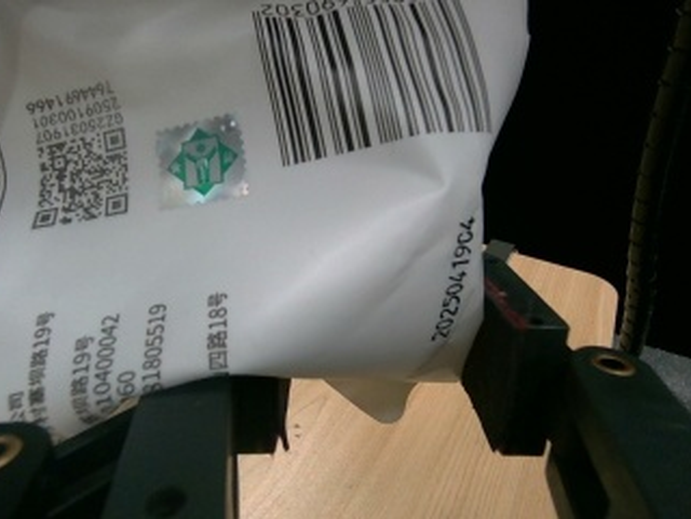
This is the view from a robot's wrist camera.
Of pixel column 644, row 301 and pixel column 378, row 232, the more remote from the camera is pixel column 644, row 301.
Measured point to point, pixel column 236, row 355 and pixel column 378, row 232 are 2.5cm apart.
The photo places pixel column 236, row 355 at a depth of 6.2cm.
The distance from the camera to pixel column 430, row 122 is 6.5cm.
Pixel column 450, row 394 is at a depth of 26.2cm.
The real-world distance between pixel column 644, row 301 and pixel column 430, row 122 is approximately 17.7cm.
The 3D distance between pixel column 450, row 394 and pixel column 337, row 485 comes to 8.4cm.
